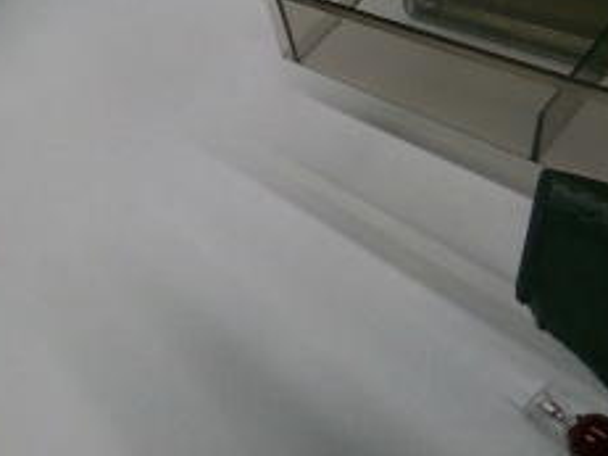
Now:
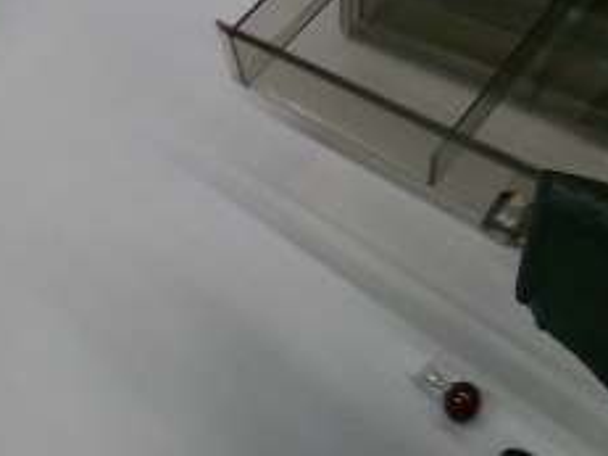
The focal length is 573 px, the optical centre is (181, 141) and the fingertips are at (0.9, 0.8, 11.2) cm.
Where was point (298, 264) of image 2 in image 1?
[365, 268]
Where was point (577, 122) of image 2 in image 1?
out of view
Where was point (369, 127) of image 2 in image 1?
[453, 91]
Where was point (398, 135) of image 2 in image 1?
[493, 96]
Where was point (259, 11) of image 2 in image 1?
out of view
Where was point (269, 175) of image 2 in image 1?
[326, 168]
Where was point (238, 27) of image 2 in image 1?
out of view
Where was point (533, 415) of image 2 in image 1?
out of view
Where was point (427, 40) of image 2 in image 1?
[511, 10]
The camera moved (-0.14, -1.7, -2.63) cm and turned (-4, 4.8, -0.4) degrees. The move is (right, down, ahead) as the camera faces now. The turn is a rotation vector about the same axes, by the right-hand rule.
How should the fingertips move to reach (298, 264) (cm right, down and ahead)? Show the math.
In image 1: (365, 268)
Lens distortion: small
Without the rotation = (365, 268) rotated by (4, -4.8, 0.4) degrees = (311, 225)
Parallax in y = 225 − 264 = -39 px
Pixels from centre = 225 − 141 = 84 px
Depth = (focal length × move down − pixels from centre × move ahead) / parallax = (573 × (-1.7) − 84 × (-2.63)) / (-39) = (-974.1 − (-220.92)) / (-39) = -753.18 / (-39) = 19.3 cm
Right of the camera = (x − centre x) × depth / focal length = (298 − 181) × 19.3 / 573 = 3.9 cm
Down from the camera = (y − centre y) × depth / focal length = (264 − 141) × 19.3 / 573 = 4.1 cm
From the fingertips = (right, down, depth) − fingertips = (3.9, 4.1, 19.3) − (0.9, 0.8, 11.2) = (3.0, 3.3, 8.1) cm
Would closing now pinch that exact spot? no
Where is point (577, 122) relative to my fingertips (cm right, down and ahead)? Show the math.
In image 1: out of view, so can't triangulate
Estimated depth ≈ 19.8 cm
Right of the camera = (x − centre x) × depth / focal length = (577 − 181) × 19.8 / 573 = 13.7 cm
Down from the camera = (y − centre y) × depth / focal length = (122 − 141) × 19.8 / 573 = -0.7 cm
From the fingertips = (right, down, depth) − fingertips = (13.7, -0.7, 19.8) − (0.9, 0.8, 11.2) = (12.8, -1.5, 8.6) cm
Would closing now pinch that exact spot? no
